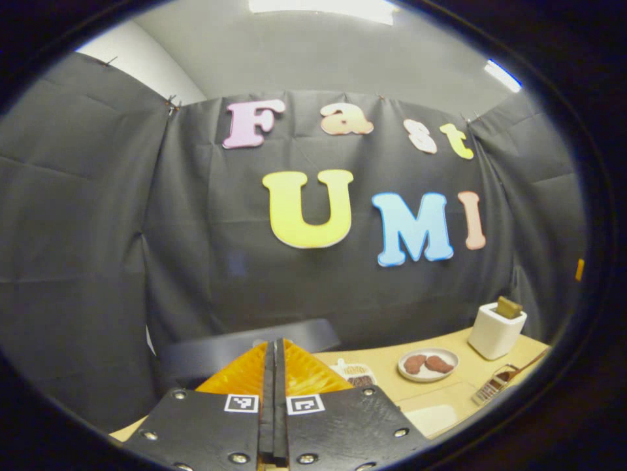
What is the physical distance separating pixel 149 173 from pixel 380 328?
4.334 ft

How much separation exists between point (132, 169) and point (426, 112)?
170.1 centimetres

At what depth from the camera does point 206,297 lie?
0.703 metres

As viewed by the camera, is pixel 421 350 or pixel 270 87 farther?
pixel 270 87

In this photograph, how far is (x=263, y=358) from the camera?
0.371 feet

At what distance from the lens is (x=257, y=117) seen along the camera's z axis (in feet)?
2.878

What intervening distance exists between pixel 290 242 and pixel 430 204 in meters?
0.644

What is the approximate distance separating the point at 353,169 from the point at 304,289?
583mm

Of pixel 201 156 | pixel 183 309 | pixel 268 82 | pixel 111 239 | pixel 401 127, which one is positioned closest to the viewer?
pixel 111 239

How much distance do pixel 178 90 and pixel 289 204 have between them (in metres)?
2.316

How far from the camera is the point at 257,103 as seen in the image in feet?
2.950

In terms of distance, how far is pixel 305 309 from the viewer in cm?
72.7

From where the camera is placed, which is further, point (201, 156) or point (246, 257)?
point (201, 156)

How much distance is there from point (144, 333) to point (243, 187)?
853 mm

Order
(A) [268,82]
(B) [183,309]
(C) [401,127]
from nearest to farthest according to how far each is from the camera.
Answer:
(B) [183,309], (C) [401,127], (A) [268,82]

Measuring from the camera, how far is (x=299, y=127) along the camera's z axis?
87.6 centimetres

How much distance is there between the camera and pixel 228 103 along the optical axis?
0.903m

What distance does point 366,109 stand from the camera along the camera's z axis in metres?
0.929

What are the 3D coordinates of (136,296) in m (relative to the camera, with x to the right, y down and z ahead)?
(-0.710, 0.293, 0.593)

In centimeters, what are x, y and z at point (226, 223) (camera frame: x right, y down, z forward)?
(-33.8, -5.5, 76.2)

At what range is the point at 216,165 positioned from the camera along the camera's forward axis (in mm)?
814

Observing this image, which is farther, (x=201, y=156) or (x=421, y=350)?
(x=201, y=156)

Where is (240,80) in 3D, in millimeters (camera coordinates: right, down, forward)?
(-809, -2300, 1870)
